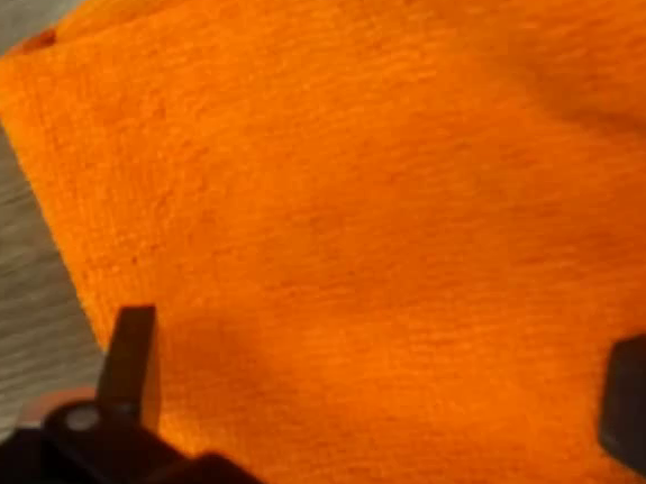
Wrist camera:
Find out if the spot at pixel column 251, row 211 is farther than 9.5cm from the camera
Yep

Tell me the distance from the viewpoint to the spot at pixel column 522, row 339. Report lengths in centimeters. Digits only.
15.6

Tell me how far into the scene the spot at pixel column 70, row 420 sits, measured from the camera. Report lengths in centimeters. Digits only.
11.1

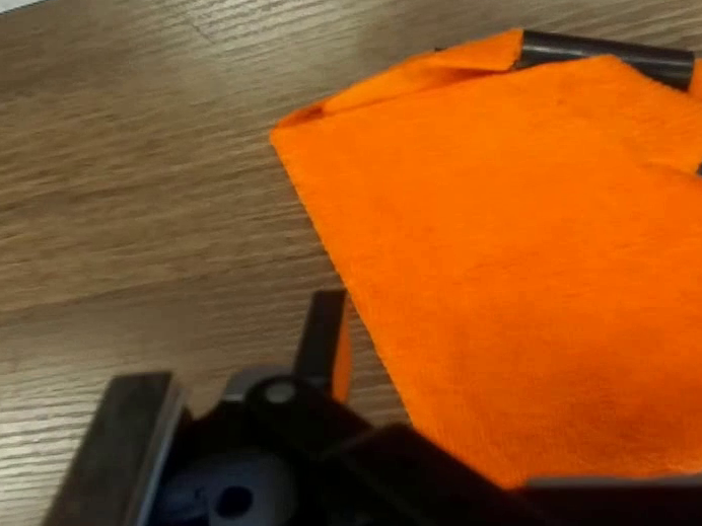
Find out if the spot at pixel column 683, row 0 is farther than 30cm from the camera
Nope

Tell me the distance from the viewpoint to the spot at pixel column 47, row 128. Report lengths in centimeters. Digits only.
28.0

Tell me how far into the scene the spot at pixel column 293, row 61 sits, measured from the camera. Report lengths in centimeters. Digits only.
25.3

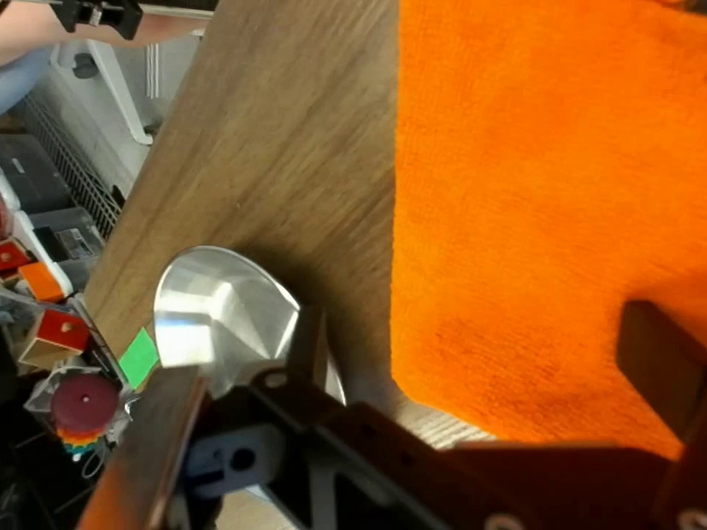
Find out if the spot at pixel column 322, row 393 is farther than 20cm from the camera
Nope

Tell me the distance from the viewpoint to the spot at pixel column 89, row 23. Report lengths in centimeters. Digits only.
32.9

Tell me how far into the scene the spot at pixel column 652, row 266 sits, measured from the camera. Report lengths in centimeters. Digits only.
14.3

